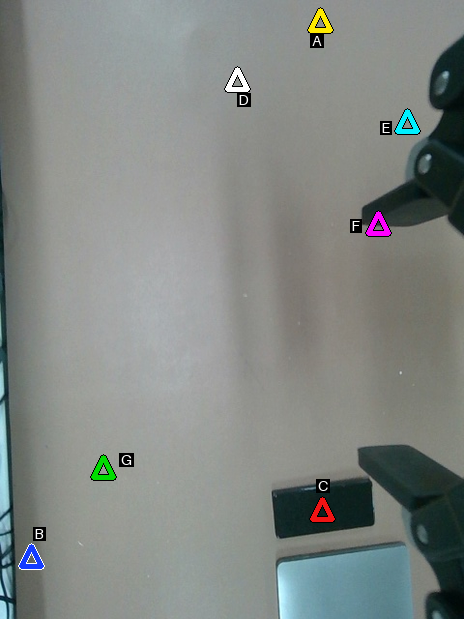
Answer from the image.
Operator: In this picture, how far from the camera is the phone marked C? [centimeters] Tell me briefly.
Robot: Estimated at 57.3 centimetres.
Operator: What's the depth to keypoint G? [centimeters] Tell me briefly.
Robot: About 54.2 centimetres from the camera.
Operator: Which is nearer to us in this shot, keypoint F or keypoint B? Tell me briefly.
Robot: Looks like keypoint F.
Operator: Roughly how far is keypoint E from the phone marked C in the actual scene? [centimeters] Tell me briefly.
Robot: Around 62.1 centimetres, point to point.
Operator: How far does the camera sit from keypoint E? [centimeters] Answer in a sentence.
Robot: The camera is 58.7 centimetres from keypoint E.
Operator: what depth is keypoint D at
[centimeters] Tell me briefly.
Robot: Close to 56.2 centimetres.
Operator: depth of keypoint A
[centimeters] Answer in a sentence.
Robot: The depth is 57.4 centimetres.
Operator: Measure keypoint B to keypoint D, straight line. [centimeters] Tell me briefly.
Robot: About 76.1 centimetres, straight-line.
